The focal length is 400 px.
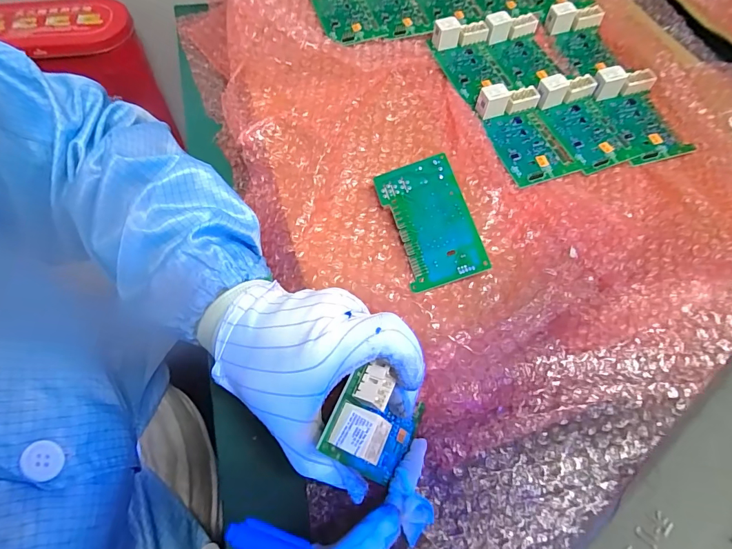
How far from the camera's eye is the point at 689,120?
35.5 cm

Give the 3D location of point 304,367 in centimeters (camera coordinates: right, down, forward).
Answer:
(-3.2, 4.9, 21.2)

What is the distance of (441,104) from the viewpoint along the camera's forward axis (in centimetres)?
36.8

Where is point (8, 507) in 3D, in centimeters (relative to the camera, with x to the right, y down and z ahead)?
(-16.6, 10.9, 18.8)

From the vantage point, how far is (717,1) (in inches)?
21.40

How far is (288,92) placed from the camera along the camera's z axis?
36.6 cm

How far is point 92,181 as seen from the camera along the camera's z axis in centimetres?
27.0

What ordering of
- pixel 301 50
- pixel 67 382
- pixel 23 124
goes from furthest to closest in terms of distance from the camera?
pixel 301 50 > pixel 23 124 > pixel 67 382

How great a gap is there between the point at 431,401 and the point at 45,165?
306 millimetres

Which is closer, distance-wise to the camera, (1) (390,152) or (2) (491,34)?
(1) (390,152)

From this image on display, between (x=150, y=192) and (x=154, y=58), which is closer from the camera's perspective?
(x=150, y=192)

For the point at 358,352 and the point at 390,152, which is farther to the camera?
the point at 390,152

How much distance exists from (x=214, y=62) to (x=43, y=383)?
0.360 metres

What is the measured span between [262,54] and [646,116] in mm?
354

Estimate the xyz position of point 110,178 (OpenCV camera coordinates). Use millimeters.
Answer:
(-170, -63, 269)

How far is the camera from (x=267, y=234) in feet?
1.057

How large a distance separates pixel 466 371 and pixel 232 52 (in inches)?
13.24

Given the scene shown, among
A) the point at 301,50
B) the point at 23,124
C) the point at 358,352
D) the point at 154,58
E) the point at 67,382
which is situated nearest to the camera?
the point at 358,352

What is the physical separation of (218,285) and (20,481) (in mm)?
133

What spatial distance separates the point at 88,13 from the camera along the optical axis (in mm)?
875

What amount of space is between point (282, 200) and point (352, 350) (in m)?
0.157

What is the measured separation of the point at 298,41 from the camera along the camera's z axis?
33.4 cm

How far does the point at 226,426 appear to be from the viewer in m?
0.283
